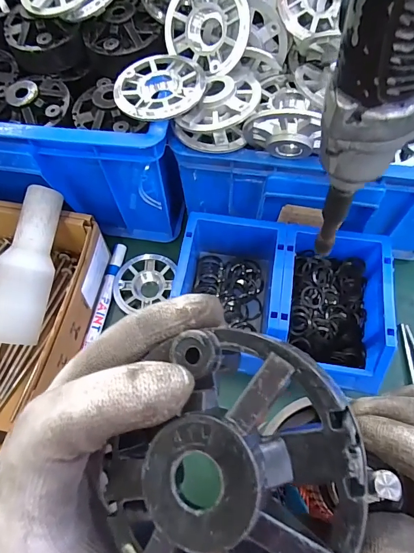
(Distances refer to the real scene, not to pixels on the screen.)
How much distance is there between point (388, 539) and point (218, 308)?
0.320 feet

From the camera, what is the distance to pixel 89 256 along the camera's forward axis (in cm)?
37.8

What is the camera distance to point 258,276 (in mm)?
443

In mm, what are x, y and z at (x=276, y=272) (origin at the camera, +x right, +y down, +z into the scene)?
(69, -4, 370)

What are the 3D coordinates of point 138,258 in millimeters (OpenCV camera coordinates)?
(-84, -22, 451)

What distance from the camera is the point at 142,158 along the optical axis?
33.6 cm

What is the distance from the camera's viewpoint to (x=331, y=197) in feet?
0.714

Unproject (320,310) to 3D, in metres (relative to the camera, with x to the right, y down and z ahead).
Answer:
(0.122, 0.036, 0.399)

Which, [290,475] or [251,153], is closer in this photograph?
[290,475]

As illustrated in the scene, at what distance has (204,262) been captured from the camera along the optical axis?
17.78 inches

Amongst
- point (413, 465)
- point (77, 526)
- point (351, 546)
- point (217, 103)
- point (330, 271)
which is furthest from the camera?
point (330, 271)

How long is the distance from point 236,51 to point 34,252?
10.17 inches

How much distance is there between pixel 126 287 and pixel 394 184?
0.297m

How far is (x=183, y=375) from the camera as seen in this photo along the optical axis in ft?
0.331

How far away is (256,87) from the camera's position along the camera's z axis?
0.327 metres

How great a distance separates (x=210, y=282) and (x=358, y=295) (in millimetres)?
166

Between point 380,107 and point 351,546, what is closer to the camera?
point 351,546

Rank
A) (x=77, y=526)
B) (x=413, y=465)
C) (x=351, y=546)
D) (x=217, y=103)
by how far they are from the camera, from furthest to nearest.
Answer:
1. (x=217, y=103)
2. (x=413, y=465)
3. (x=77, y=526)
4. (x=351, y=546)

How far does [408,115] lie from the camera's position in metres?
0.153

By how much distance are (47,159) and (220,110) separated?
0.573 feet

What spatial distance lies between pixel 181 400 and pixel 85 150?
0.300 metres

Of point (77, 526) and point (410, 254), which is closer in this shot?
point (77, 526)

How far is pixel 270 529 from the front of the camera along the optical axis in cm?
9.0
